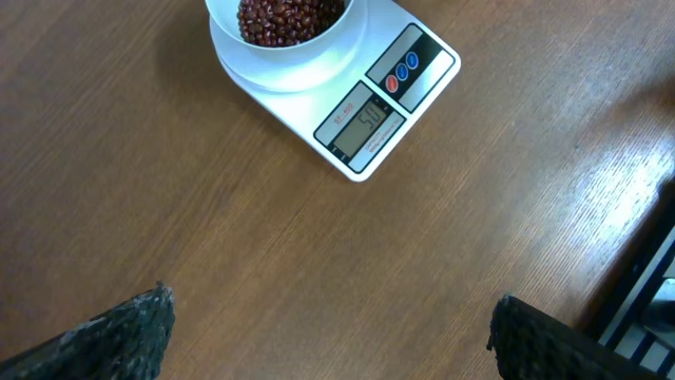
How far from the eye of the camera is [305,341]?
30.3 centimetres

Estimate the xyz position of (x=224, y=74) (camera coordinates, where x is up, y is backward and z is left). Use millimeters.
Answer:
(118, -345, 115)

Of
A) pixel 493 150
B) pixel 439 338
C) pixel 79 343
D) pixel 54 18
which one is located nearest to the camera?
pixel 79 343

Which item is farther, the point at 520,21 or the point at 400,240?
the point at 520,21

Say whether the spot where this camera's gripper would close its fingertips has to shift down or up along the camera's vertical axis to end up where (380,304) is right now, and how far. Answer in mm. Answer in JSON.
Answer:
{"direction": "down", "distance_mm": 67}

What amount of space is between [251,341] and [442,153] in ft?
0.80

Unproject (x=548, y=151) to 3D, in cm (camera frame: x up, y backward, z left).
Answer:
(3.6, -31.4, -19.4)

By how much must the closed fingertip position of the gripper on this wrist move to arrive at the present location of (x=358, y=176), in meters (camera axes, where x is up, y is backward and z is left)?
(0.046, -0.211, -0.019)

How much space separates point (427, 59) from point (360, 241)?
0.18 meters

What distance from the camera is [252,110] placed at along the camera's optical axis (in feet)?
1.11

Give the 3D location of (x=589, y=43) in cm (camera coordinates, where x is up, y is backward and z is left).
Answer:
(14.2, -32.6, -24.1)

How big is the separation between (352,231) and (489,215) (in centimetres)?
12.5

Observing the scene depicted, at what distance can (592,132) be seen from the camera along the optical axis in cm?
31.4

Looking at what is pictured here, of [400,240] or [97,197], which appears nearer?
[400,240]

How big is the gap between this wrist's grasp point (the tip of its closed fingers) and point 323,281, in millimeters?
220

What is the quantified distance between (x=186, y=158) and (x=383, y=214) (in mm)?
199

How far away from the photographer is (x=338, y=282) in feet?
1.01

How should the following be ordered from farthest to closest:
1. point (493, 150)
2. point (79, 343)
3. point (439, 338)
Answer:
point (493, 150) > point (439, 338) > point (79, 343)

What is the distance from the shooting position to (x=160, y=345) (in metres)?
0.09

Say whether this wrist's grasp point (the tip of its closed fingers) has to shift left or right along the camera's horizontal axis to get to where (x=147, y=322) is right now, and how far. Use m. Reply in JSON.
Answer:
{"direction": "left", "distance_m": 0.045}

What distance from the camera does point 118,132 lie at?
343 mm

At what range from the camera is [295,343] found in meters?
0.30

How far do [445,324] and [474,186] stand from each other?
12.6 cm

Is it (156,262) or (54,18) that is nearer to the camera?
(156,262)

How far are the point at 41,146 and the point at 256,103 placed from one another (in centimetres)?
22.7

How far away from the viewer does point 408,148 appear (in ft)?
1.06

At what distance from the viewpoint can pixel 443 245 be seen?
308 millimetres
